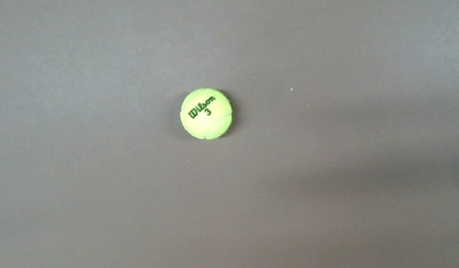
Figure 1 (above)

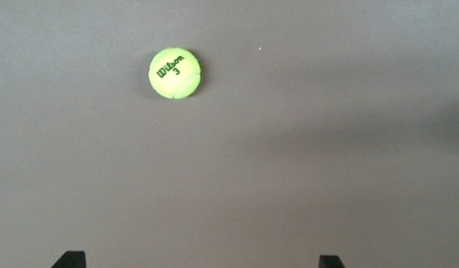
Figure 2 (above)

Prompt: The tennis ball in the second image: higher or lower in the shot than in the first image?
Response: higher

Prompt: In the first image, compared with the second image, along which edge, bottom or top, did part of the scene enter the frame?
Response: top

